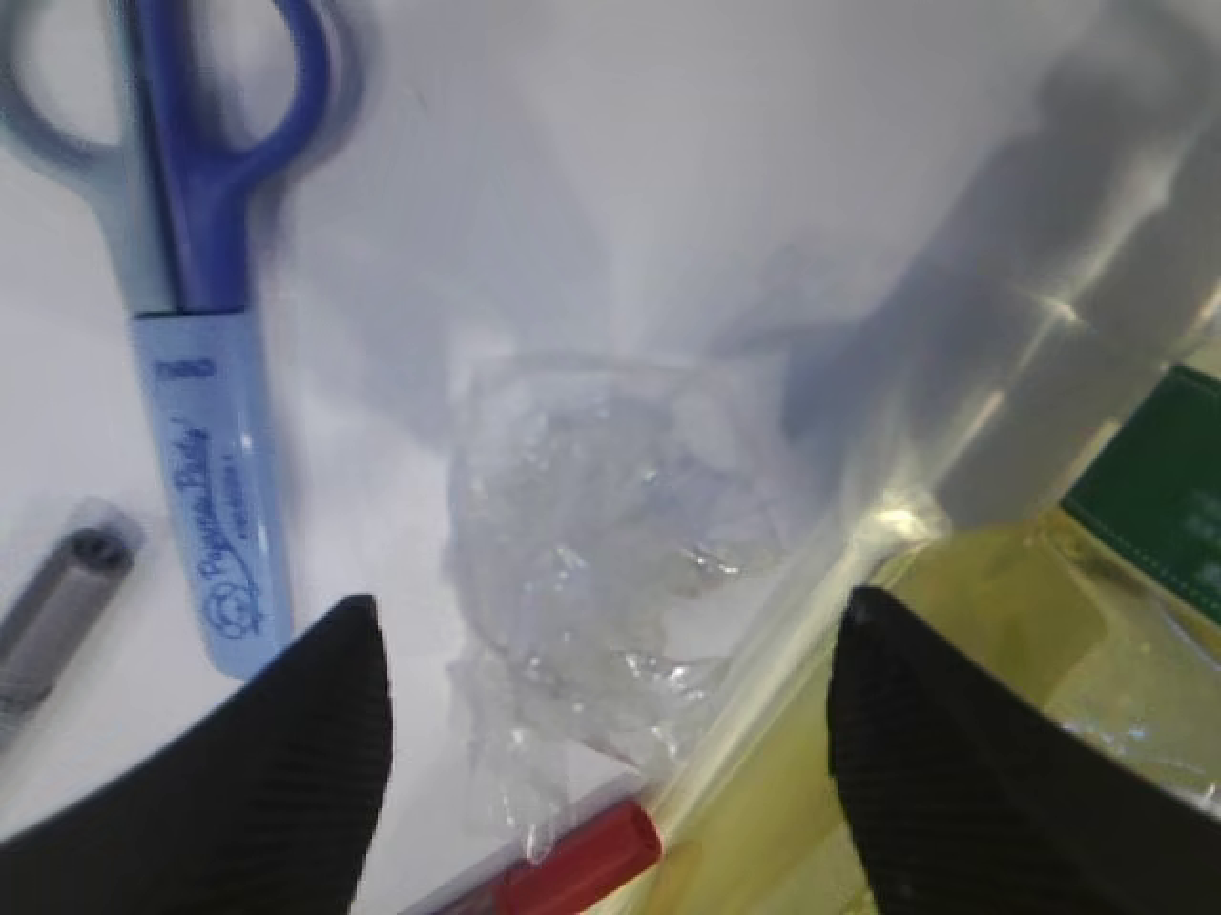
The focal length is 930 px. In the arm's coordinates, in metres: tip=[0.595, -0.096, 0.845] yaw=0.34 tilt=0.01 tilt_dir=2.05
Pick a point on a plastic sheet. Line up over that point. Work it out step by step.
Plastic sheet: at (594, 553)
Spot straight below the gripper: (600, 458)
Error right in the image ≈ 0.000 m
Error up in the image ≈ -0.019 m
Image right, in the arm's axes = (cos(yaw), sin(yaw)) = (cos(0.34), sin(0.34)) = (0.943, 0.333)
Image up, in the arm's axes = (-sin(yaw), cos(yaw)) = (-0.333, 0.943)
Move = error right × image right + error up × image up = 0.000 × (0.943, 0.333) + (-0.019) × (-0.333, 0.943) = (0.006, -0.018) m
New position = tip + move = (0.595, -0.096) + (0.006, -0.018) = (0.601, -0.114) m
Length of the move = √(0.006² + (-0.018)²) = 0.019 m
Lined up before moving (within 0.02 m)? 0.019 < 0.02, so yes
